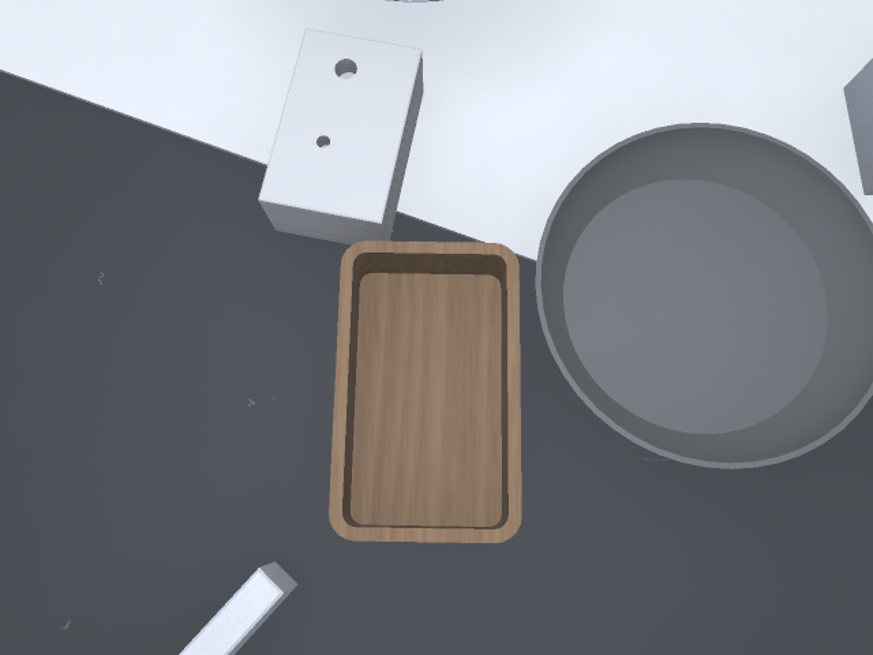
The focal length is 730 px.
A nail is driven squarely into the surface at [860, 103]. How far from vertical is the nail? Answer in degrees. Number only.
90

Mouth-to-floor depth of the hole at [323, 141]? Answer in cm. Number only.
0.6

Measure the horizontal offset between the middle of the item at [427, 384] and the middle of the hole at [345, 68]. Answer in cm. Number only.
10.5

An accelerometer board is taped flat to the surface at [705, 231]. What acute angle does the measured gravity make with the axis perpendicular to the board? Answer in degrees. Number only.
0

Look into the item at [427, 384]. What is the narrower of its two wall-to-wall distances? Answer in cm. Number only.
4.7

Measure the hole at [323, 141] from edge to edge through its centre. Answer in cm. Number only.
0.4

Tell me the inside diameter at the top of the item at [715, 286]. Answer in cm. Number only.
10.6

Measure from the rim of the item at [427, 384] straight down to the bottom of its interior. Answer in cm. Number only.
2.1

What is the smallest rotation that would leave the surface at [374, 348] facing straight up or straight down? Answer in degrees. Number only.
0

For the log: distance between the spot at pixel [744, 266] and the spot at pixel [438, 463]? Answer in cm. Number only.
12.0

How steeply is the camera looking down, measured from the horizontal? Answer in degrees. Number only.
77

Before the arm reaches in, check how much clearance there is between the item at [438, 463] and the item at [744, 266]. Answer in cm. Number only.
0.5

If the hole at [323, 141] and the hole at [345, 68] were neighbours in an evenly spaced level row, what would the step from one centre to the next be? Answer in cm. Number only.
2.6

